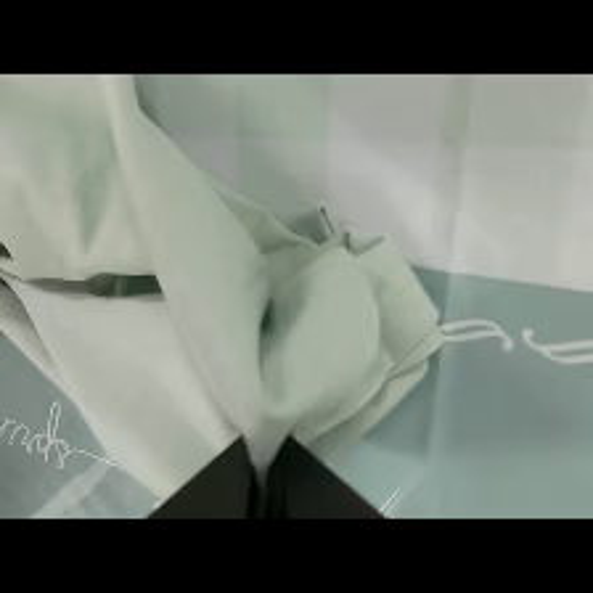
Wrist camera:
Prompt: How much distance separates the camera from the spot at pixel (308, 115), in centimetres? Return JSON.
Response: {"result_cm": 20.9}

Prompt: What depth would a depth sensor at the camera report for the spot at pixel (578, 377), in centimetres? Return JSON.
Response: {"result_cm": 18.3}

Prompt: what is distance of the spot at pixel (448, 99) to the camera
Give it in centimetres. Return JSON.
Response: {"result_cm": 18.2}

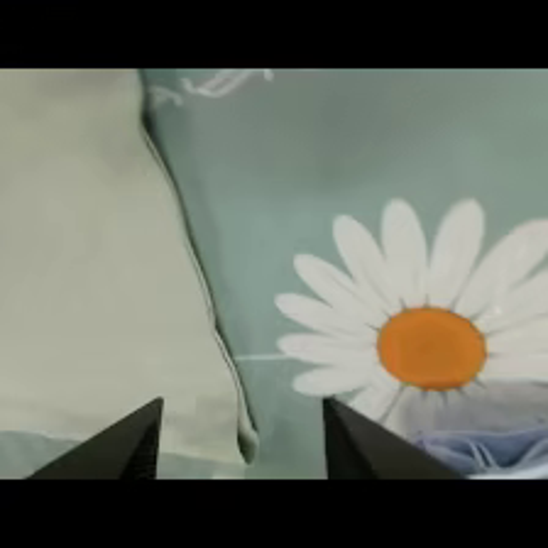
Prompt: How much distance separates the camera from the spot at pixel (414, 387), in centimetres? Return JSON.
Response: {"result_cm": 21.6}

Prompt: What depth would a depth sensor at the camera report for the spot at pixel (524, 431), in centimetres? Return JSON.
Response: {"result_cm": 19.9}

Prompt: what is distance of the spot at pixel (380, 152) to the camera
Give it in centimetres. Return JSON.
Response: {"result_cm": 18.0}

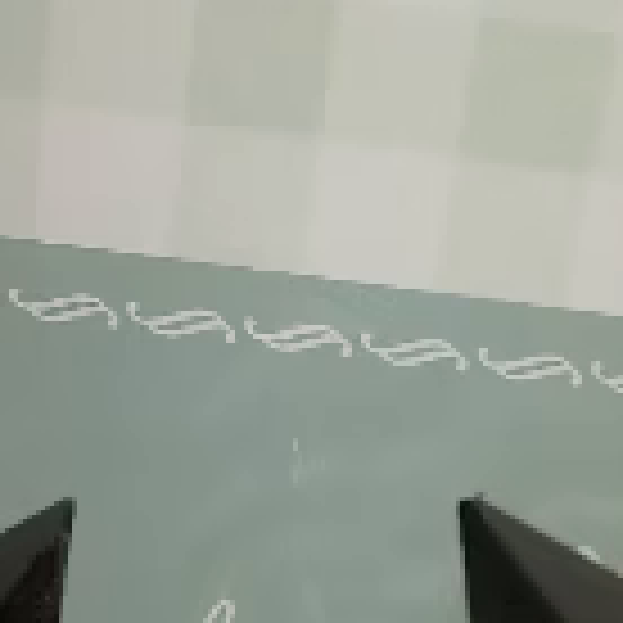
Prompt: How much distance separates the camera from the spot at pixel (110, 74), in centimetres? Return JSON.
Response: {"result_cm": 29.4}

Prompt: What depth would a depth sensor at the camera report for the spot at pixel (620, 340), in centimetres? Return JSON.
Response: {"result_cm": 32.0}

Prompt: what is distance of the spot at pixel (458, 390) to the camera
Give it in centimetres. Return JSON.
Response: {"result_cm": 32.0}

